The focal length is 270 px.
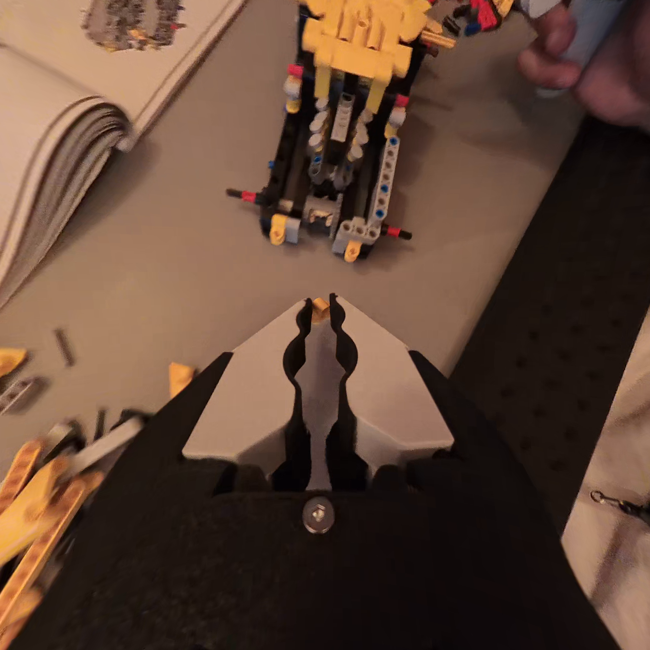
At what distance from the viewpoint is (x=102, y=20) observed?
19.2 cm

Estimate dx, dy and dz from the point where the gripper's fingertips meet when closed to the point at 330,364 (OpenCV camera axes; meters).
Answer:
(0.004, 0.040, 0.025)

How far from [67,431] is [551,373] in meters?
0.29

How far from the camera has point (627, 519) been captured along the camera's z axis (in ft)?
0.60

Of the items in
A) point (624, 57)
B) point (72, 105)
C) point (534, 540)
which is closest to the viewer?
point (534, 540)

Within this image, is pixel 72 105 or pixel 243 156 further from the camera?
pixel 243 156

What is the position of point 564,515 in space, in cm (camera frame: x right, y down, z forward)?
(14.2, 11.3, 16.1)

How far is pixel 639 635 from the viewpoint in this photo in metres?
0.15

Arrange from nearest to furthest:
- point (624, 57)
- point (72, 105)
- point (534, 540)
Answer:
point (534, 540) < point (72, 105) < point (624, 57)

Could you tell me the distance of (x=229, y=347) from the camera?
0.564 ft

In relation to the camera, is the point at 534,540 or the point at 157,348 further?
the point at 157,348

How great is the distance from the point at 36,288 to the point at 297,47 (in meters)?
0.25

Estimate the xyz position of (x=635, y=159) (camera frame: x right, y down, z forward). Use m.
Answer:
(0.242, -0.129, 0.212)

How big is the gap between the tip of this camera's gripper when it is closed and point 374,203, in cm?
6.1

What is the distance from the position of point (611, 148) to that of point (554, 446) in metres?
0.23

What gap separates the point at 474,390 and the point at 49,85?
298 millimetres

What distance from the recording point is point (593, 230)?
0.646ft

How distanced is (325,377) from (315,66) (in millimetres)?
184

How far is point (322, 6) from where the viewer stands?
0.14m

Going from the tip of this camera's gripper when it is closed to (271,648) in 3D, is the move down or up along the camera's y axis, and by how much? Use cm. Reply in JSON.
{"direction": "down", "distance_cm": 5.8}

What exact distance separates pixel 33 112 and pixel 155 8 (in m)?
0.14

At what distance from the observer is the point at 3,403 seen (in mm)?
145

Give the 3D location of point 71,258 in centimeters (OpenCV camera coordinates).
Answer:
(-15.6, -4.1, 16.8)

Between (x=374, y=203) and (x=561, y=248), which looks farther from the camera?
(x=561, y=248)

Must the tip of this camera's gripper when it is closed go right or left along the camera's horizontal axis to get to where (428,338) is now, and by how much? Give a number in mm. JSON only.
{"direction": "right", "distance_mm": 72}

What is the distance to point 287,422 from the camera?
0.231 ft

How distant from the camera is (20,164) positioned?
14.5 centimetres
